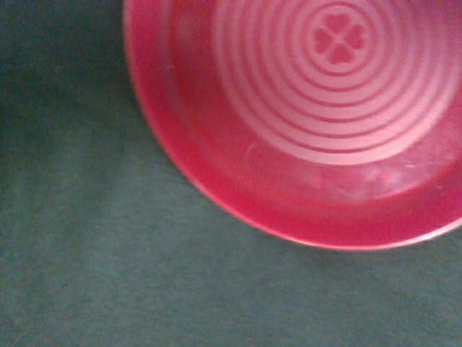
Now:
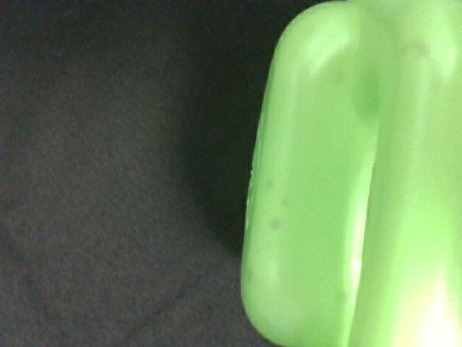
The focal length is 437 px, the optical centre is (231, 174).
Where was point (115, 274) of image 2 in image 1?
out of view
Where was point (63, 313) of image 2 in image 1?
out of view
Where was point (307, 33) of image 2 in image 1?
out of view
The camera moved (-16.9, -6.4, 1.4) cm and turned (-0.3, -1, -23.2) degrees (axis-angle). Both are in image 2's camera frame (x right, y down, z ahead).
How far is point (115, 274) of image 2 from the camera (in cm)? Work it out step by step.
In image 1: out of view, so can't triangulate
Estimated depth ≈ 20.1 cm
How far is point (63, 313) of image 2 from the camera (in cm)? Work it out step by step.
In image 1: out of view, so can't triangulate
Estimated depth ≈ 20.1 cm
